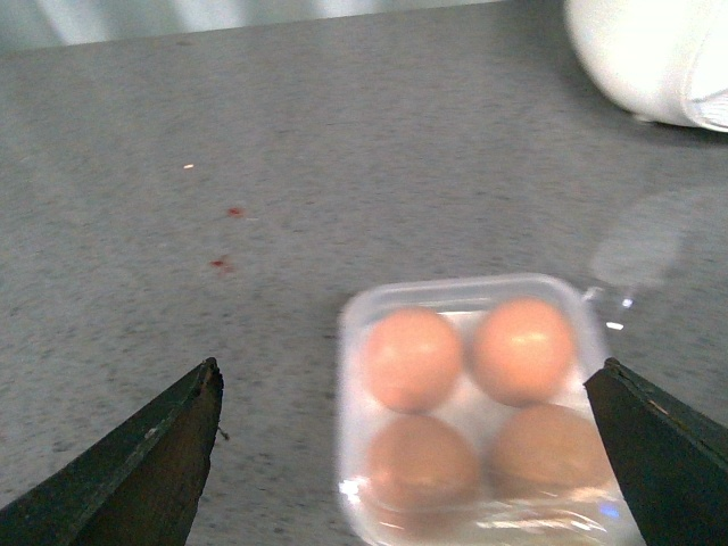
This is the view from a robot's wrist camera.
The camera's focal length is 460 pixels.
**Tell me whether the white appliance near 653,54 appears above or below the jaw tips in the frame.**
Above

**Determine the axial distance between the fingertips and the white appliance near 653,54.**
24 cm

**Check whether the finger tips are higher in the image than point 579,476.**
Yes

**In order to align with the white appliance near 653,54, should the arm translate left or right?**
Right

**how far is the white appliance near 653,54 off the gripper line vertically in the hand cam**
Up: 5 cm

